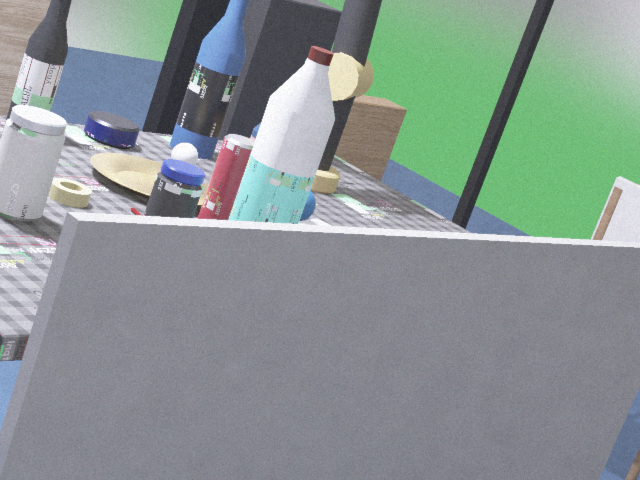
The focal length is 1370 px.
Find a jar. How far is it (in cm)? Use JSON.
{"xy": [29, 161], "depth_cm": 167.3}
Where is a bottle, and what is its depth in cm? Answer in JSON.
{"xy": [288, 146], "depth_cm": 172.4}
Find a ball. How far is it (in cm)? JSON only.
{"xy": [185, 153], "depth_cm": 217.4}
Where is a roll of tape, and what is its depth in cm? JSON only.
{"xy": [70, 192], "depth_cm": 182.1}
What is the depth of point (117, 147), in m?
2.19
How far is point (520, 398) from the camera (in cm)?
198.7
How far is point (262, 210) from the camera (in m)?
1.75
